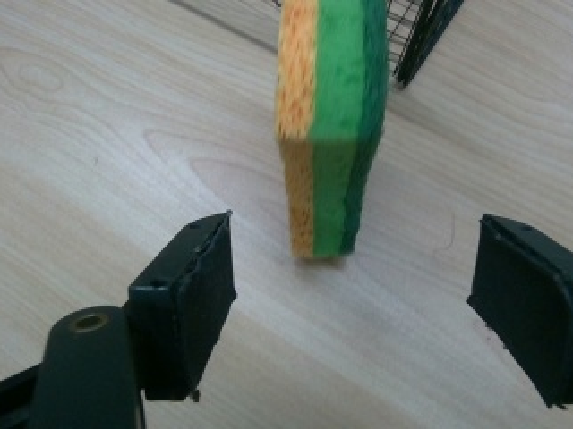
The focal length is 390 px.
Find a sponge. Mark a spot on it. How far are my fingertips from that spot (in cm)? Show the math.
Where the fingertips would meet: at (350, 244), depth ~ 11.2 cm
Sponge: at (332, 34), depth ~ 9.0 cm
Forward = object depth - fingertip depth = 9.0 - 11.2 = -2.2 cm
Right of the fingertips ~ -0.6 cm
Down from the fingertips ~ -5.0 cm
Total distance = sqrt(forward**2 + right**2 + down**2) = sqrt((-2.2)**2 + (-0.6)**2 + (-5.0)**2) = 5.5 cm
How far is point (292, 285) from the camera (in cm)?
17.0
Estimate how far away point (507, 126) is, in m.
0.20
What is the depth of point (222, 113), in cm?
19.8
